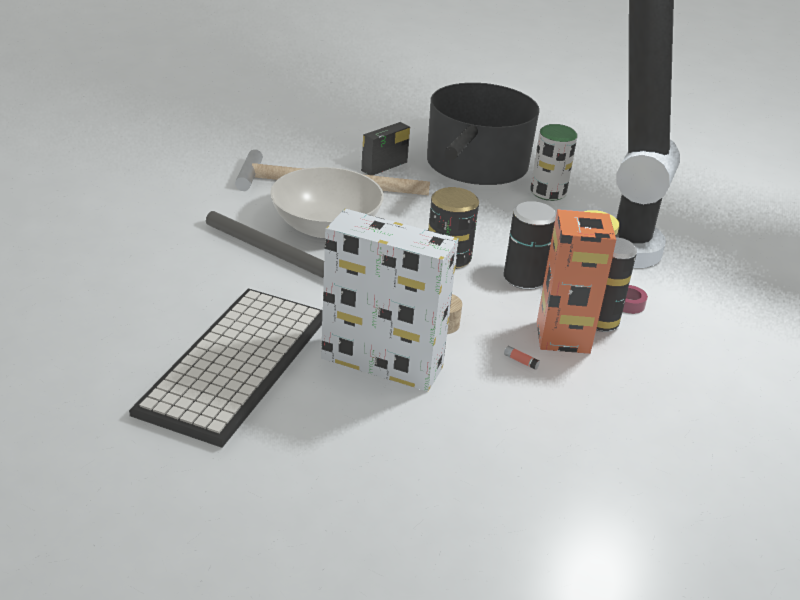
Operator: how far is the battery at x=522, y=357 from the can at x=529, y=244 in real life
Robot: roughly 0.7 ft
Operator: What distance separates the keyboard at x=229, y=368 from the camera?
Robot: Roughly 4.3 ft from the viewpoint.
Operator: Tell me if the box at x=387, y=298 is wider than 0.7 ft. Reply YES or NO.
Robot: NO.
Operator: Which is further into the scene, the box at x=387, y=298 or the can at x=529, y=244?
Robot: It would be the can.
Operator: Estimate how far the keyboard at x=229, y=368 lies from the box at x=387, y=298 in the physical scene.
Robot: About 0.8 ft.
